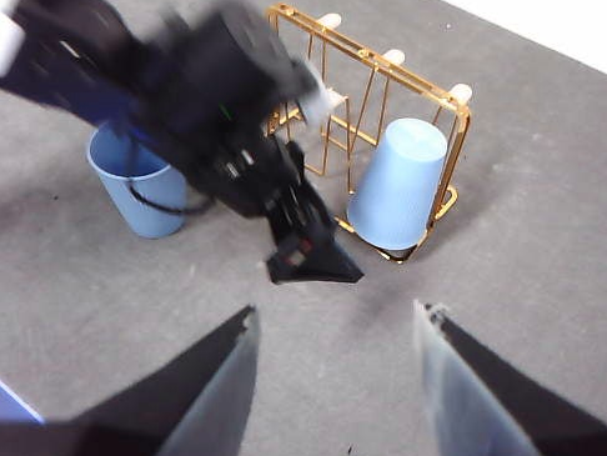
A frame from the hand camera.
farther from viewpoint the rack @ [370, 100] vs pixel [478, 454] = rack @ [370, 100]
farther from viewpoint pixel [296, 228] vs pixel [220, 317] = pixel [220, 317]
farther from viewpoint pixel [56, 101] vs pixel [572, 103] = pixel [572, 103]
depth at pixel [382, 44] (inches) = 30.7
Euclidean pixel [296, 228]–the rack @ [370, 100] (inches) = 14.6
